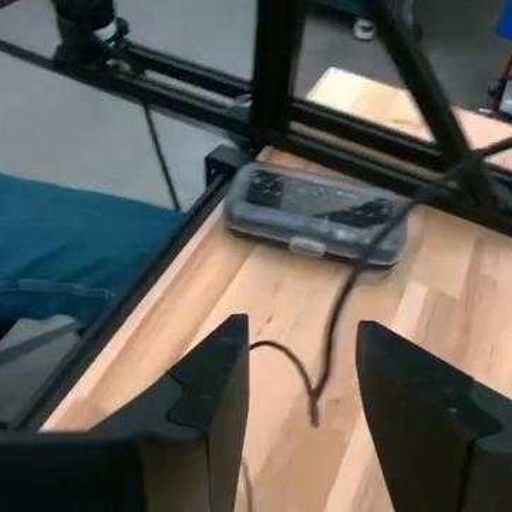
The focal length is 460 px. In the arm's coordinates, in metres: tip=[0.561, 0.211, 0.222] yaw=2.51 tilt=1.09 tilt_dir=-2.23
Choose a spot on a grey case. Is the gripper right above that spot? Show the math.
Grey case: at (316, 225)
Spot straight below the gripper: below the picture
Gap right in the picture ≈ 0.044 m
Gap up in the picture ≈ 0.218 m
Picture right, in the arm's axes = (cos(yaw), sin(yaw)) = (cos(2.51), sin(2.51)) = (-0.807, 0.590)
Picture up, in the arm's axes = (-sin(yaw), cos(yaw)) = (-0.590, -0.807)
Move = gap right × picture right + gap up × picture up = 0.044 × (-0.807, 0.590) + 0.218 × (-0.590, -0.807) = (-0.164, -0.150) m
Goal = tip + move = (0.561, 0.211) + (-0.164, -0.150) = (0.397, 0.061) m
Length of the move = √((-0.164)² + (-0.150)²) = 0.222 m
Lined up (within 0.02 m)? 0.222 ≥ 0.02, so no
